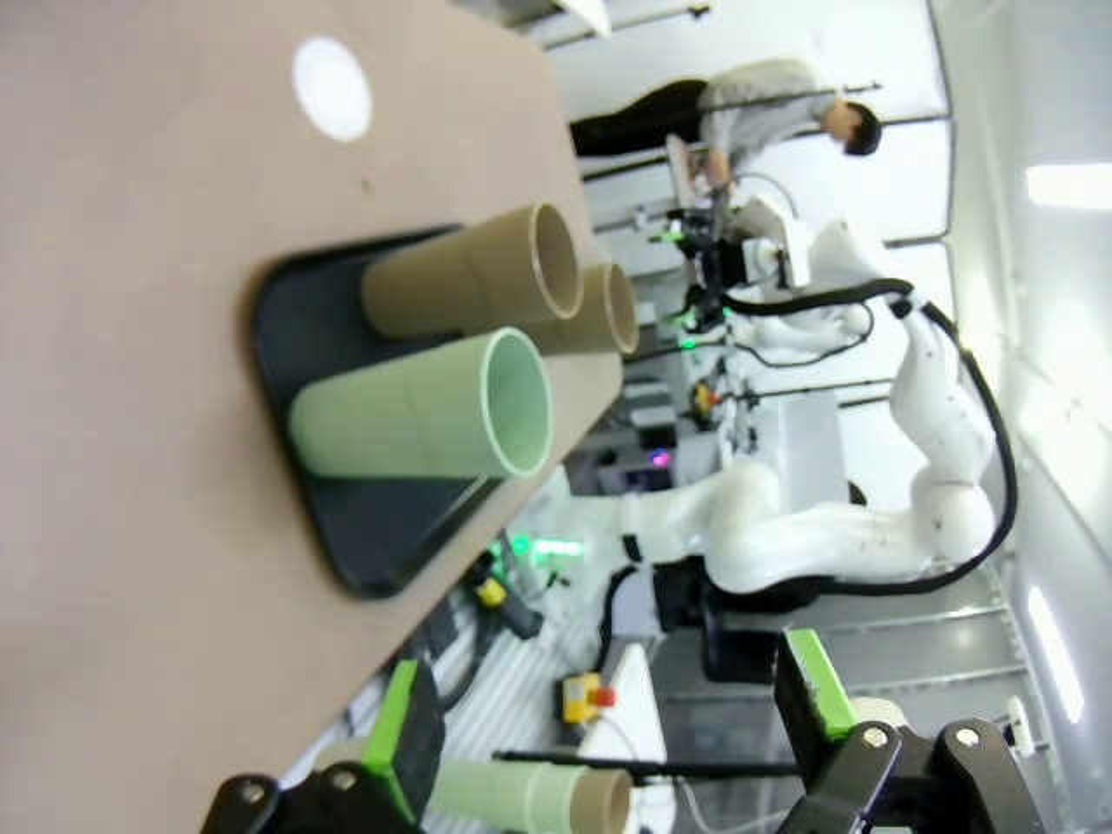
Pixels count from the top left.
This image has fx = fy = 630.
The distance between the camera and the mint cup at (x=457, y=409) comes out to thirty-three centimetres.
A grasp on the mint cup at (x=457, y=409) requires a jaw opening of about seven centimetres.
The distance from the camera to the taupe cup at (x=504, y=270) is forty-one centimetres.
